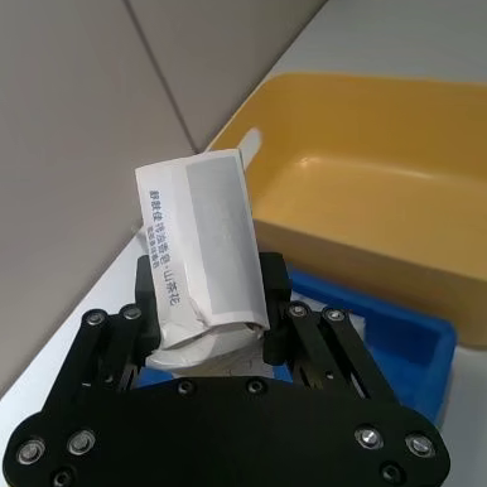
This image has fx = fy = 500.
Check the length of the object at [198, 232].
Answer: Maybe 0.064 meters.
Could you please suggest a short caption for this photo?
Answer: Robot gripper holding a white packet
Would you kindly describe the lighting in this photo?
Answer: Dim, soft indoor lighting
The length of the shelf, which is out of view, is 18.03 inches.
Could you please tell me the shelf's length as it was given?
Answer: The shelf's length was given as 18.03 inches.
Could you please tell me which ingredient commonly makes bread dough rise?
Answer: Yeast
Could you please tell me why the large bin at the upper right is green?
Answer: The large bin at the upper right is actually yellow, not green.
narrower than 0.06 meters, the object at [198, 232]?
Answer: yes
